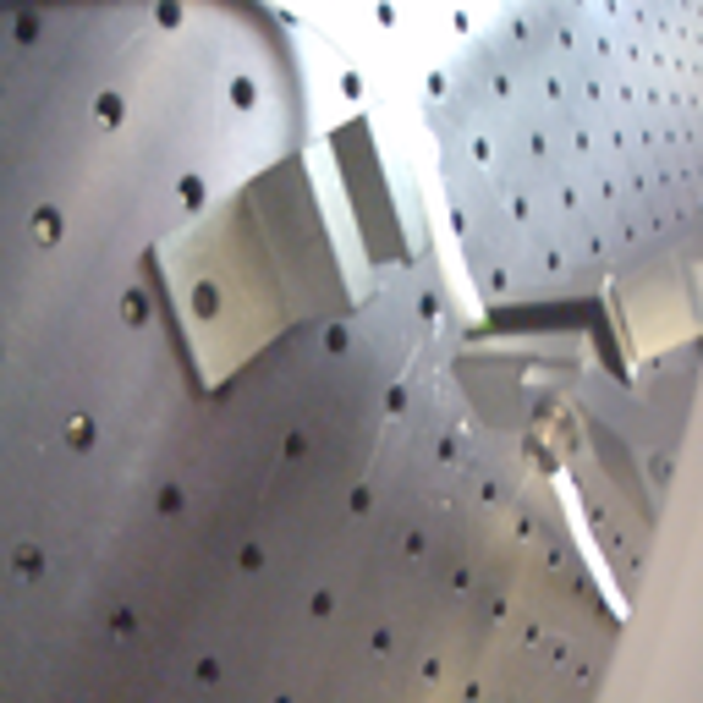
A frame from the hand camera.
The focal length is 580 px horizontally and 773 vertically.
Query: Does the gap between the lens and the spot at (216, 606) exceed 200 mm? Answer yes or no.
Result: no
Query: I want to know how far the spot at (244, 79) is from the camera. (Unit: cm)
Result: 14.1
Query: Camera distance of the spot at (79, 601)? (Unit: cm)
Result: 11.7
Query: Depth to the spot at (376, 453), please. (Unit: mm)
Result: 167
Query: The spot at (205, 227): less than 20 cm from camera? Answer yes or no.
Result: yes
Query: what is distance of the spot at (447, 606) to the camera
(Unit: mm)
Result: 185
